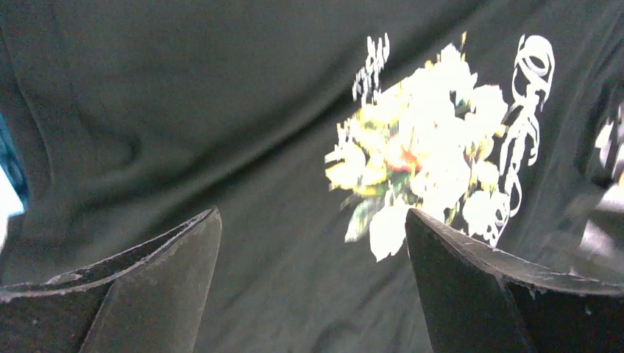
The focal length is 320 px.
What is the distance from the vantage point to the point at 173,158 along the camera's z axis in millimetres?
202

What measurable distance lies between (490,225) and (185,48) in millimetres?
365

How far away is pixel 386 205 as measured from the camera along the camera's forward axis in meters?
0.293

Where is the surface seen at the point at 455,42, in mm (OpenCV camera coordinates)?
(124, -122, 284)

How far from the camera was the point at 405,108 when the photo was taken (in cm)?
27.7

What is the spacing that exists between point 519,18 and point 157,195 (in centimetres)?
36.8

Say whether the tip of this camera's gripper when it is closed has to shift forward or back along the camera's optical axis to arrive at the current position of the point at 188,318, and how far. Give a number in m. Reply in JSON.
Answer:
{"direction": "back", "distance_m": 0.040}

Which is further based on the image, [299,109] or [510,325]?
[299,109]

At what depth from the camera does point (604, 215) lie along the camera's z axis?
0.327 metres

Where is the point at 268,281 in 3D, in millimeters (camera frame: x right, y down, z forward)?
(-39, 84, 256)

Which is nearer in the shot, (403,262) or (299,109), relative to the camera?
(299,109)

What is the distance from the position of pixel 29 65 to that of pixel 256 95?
0.389 ft

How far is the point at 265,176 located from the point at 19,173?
135 millimetres

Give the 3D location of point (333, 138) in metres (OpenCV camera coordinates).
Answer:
(0.013, -0.031, 0.252)

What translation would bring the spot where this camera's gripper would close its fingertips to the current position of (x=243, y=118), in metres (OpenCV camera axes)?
(-0.048, -0.059, 0.067)

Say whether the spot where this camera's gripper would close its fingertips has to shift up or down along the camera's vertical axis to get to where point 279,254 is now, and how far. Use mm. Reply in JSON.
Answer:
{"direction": "down", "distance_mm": 43}

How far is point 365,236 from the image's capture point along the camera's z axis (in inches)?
11.46

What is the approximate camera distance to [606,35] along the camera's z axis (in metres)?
0.390

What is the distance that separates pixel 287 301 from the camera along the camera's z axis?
10.58 inches

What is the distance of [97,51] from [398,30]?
210 mm

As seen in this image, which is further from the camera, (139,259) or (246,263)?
(246,263)

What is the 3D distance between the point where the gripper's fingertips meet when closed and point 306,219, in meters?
0.110

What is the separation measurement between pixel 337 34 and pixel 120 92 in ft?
0.489

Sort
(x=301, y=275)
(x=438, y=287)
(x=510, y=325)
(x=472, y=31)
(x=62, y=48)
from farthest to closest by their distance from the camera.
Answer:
(x=472, y=31) → (x=301, y=275) → (x=62, y=48) → (x=438, y=287) → (x=510, y=325)

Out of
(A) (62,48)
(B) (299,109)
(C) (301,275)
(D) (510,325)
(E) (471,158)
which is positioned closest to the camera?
(D) (510,325)

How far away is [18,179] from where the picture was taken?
16.0 centimetres

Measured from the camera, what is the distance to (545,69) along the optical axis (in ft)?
1.154
